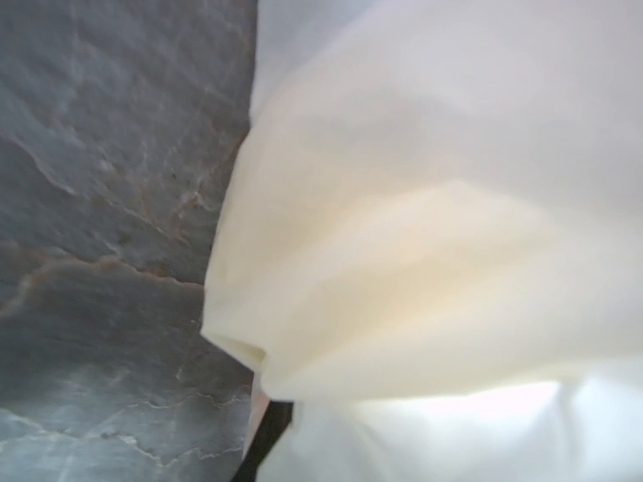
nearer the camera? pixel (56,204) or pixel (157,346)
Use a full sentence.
Of the two, pixel (56,204) and pixel (157,346), the one nearest the camera is pixel (56,204).
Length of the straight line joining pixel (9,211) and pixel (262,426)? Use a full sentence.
Taking depth into account, pixel (9,211) and pixel (262,426) are 8.5 centimeters apart.
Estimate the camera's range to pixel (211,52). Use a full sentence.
Pixel (211,52) sits 8.8 centimeters from the camera.
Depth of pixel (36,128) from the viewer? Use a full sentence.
Pixel (36,128) sits 6.7 centimeters from the camera.
